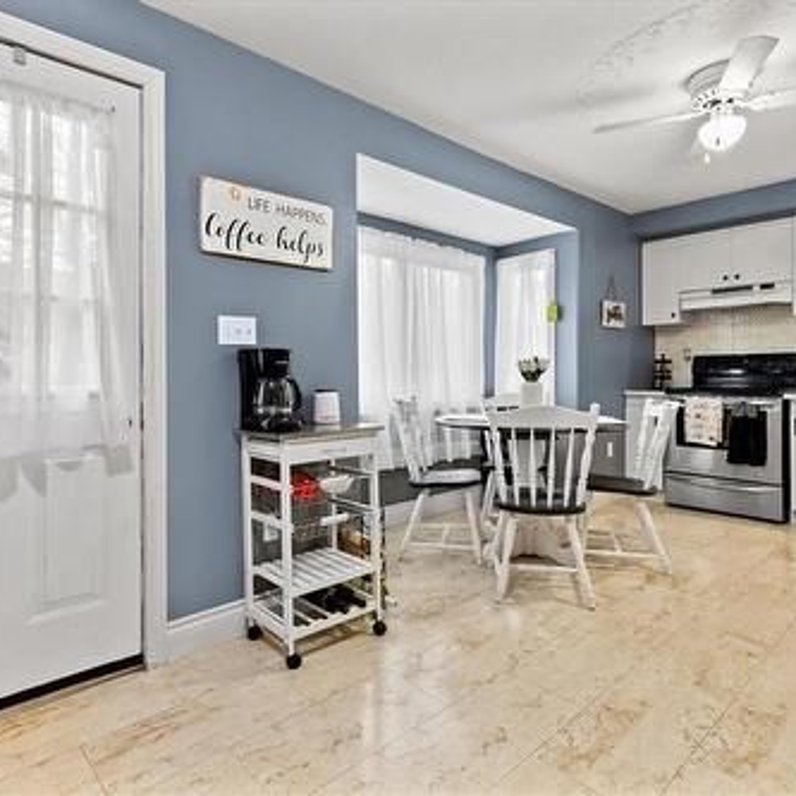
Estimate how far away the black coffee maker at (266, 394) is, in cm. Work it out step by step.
Endpoints: (269, 347), (269, 432)
True size: about 34.9 cm
Size in pixels = 432 - 347 = 85 px
Focal length: about 560 px
Distance from the camera = focal length * true size / size in pixels = 560 * 34.9 / 85 = 229.9 cm
